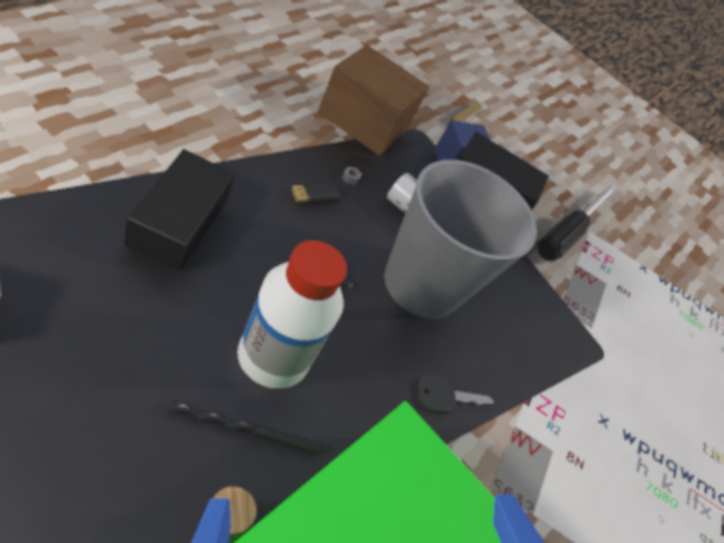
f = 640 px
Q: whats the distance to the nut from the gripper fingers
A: ~0.388 m
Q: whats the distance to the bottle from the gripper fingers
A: ~0.170 m
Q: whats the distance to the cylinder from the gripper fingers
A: ~0.153 m
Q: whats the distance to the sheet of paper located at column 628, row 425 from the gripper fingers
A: ~0.357 m
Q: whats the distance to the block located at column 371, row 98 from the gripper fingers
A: ~0.416 m
